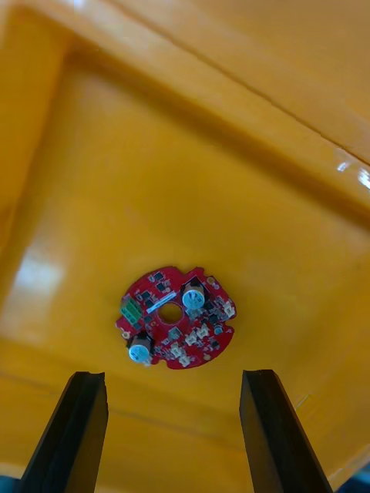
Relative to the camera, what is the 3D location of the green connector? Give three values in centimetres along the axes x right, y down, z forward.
[-3.7, 5.4, 23.1]
